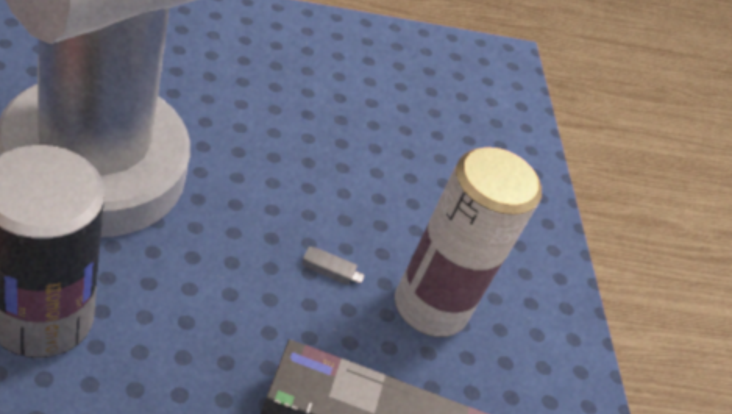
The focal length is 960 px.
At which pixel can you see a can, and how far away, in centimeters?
(39,249), 48.1 centimeters

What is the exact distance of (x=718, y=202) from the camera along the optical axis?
1.975m

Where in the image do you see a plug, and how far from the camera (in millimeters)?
[331,266], 659 millimeters

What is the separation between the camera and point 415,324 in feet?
2.112

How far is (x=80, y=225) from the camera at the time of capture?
0.485 m

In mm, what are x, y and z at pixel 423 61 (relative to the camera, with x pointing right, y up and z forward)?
(50, 127, 857)

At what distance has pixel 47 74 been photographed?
0.575m

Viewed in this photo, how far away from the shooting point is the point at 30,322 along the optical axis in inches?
20.75

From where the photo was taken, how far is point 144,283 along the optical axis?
0.617 meters

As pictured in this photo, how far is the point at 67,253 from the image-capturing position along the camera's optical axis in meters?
0.493

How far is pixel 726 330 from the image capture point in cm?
173.8
